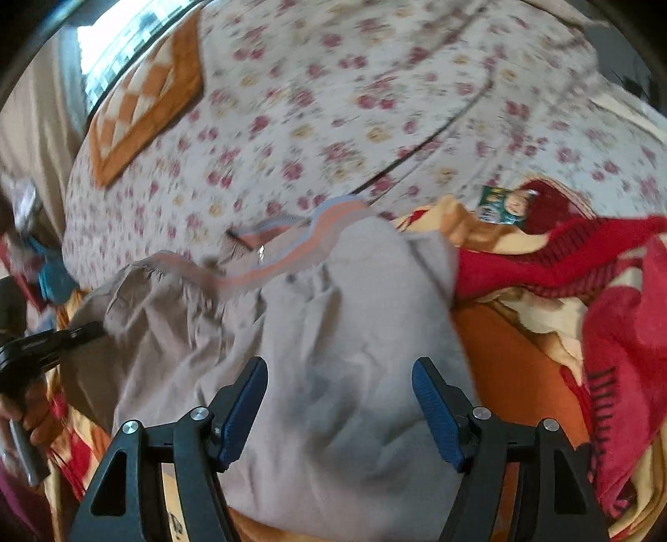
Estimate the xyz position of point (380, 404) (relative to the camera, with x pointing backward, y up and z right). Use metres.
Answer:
(-0.122, -0.055, 0.023)

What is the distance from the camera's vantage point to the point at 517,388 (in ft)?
0.43

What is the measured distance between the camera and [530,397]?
12.3 centimetres

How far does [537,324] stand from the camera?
148 millimetres

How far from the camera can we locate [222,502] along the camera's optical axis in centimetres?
4.6

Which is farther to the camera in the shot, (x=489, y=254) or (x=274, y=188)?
(x=274, y=188)

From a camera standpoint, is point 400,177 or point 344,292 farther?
point 400,177

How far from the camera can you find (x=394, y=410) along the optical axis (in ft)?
0.38

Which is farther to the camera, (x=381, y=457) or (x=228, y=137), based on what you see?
(x=228, y=137)

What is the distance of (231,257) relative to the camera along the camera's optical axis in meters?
0.34

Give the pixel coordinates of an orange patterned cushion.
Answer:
(142, 109)

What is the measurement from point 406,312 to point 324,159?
0.806ft

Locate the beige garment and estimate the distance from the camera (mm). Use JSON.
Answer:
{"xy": [334, 334], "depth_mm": 168}

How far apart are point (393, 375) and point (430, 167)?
0.26 m

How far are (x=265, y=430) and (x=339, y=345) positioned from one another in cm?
6.9

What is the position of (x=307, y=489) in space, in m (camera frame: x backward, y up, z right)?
(-0.100, -0.096, -0.014)

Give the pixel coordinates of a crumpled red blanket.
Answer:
(584, 271)

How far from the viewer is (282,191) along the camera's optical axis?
1.062 ft

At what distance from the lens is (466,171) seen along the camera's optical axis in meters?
0.26

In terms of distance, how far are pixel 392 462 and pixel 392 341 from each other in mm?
67

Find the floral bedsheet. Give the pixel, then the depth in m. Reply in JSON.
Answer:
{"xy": [334, 125], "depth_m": 0.285}
